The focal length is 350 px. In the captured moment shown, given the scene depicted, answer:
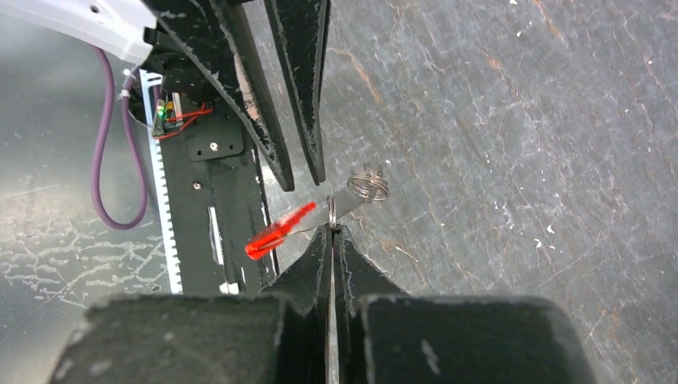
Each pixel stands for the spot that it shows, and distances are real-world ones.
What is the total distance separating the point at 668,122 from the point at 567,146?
0.146m

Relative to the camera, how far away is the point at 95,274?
0.412 meters

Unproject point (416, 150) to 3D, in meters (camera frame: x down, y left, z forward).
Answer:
(-0.056, -0.103, 0.447)

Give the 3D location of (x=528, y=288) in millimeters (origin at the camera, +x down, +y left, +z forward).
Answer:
(120, -241, 434)

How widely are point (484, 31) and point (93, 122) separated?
526mm

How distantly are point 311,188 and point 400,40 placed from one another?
0.760 feet

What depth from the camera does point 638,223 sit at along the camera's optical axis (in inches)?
17.63

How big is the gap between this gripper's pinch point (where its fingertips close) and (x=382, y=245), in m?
0.293

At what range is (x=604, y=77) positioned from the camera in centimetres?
46.7

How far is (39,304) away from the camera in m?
0.406

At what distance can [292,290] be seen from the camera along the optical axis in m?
0.080

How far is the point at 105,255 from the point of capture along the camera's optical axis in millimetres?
414

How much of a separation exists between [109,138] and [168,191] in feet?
0.333

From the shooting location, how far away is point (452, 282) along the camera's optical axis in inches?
16.97

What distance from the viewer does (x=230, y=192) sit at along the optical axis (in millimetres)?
429

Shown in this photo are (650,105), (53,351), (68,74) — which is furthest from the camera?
(650,105)

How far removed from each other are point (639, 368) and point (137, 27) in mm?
663

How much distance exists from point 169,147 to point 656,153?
638 mm

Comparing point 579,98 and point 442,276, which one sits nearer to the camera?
point 442,276

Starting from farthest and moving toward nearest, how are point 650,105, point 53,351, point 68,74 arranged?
point 650,105 → point 68,74 → point 53,351

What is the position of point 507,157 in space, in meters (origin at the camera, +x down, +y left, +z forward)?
(-0.047, -0.222, 0.450)

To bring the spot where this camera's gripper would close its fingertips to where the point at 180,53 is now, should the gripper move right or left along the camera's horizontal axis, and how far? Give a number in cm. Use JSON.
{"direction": "left", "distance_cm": 13.6}

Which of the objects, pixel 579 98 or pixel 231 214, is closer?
pixel 231 214

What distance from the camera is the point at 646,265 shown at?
1.452 feet

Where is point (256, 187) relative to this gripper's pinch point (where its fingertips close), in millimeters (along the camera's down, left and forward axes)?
(-24, 100, 283)

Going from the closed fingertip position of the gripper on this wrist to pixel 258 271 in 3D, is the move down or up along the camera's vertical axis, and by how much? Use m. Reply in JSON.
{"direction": "down", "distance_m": 0.079}

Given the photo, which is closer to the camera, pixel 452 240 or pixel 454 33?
pixel 452 240
